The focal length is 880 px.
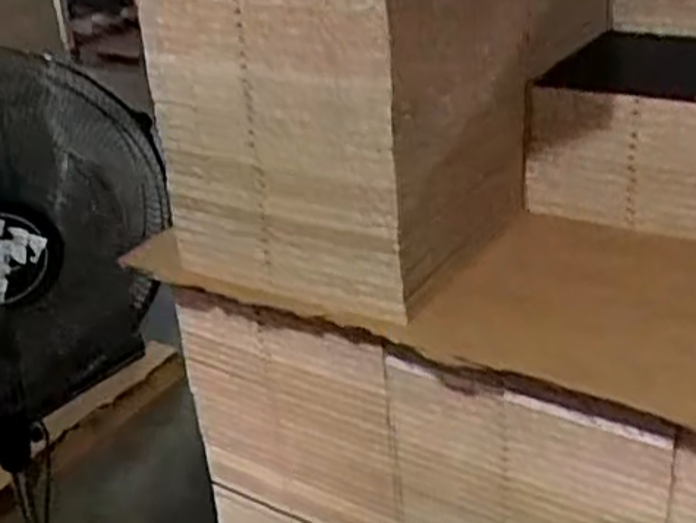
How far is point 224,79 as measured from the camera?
2.747ft

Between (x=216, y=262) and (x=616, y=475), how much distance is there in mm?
439

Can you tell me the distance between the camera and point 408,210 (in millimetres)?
775

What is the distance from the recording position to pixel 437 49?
2.451 ft

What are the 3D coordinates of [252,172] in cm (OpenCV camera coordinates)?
(-9.2, -8.7, 86.0)

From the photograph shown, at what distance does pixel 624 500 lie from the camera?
2.484 feet

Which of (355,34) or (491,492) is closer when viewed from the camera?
(355,34)

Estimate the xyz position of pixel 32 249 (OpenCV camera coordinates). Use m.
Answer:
(-0.363, -0.014, 1.032)

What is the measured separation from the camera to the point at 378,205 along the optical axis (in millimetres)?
779

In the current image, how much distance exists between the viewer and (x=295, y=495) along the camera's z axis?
1.02 m

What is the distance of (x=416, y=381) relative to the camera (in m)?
0.83

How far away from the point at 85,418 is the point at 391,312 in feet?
5.97

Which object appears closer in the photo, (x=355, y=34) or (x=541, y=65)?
(x=355, y=34)

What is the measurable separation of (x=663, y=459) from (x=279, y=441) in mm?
441

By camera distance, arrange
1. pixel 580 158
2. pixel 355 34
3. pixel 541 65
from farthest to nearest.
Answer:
pixel 541 65, pixel 580 158, pixel 355 34

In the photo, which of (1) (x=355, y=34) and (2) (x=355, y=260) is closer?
(1) (x=355, y=34)

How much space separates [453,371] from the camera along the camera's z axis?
0.77 m

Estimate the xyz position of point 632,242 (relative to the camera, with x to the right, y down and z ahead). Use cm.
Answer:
(30.2, -2.0, 92.8)

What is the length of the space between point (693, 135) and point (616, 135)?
8.7 centimetres

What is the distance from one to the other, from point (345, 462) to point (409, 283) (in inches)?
9.74

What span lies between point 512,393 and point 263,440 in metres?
0.36

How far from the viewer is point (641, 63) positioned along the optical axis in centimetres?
117.5

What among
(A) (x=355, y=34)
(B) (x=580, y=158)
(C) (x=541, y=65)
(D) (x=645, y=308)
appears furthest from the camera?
(C) (x=541, y=65)
